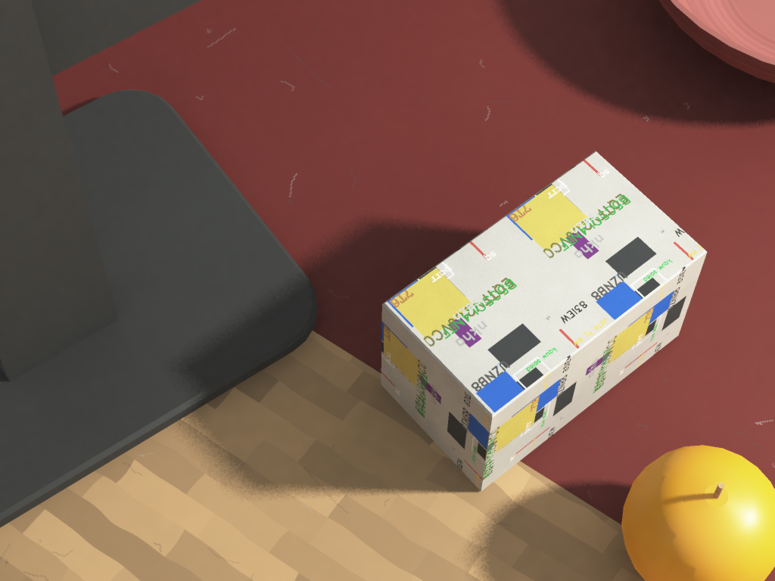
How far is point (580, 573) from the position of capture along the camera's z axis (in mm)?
660

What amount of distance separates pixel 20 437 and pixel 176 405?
68 millimetres

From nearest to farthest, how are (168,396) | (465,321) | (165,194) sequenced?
(465,321) → (168,396) → (165,194)

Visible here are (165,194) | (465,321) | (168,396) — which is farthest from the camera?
(165,194)

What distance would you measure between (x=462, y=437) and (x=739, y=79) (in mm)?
262

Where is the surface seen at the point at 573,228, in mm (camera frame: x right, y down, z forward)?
(78, -26, 661)

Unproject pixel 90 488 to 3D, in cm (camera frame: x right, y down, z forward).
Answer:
(-12.7, 8.5, 67.7)

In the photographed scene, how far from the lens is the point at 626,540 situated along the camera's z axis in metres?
0.64

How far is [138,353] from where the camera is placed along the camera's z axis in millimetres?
699

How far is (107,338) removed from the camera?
0.70 m

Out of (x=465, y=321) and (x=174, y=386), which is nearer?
(x=465, y=321)

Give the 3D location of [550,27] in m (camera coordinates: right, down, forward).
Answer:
(0.084, -0.135, 0.811)

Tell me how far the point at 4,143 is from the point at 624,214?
25.7 centimetres

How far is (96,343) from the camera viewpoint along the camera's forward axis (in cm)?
70.2

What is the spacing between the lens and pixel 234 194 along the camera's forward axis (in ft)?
2.44

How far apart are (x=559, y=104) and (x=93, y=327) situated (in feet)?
0.84

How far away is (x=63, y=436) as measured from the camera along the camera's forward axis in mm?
678

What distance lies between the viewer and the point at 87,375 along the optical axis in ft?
2.28

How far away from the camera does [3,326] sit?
65.7cm

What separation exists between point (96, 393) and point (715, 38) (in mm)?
330

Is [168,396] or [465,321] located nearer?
[465,321]

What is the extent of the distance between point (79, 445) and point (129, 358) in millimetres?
46

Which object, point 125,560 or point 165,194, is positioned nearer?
point 125,560
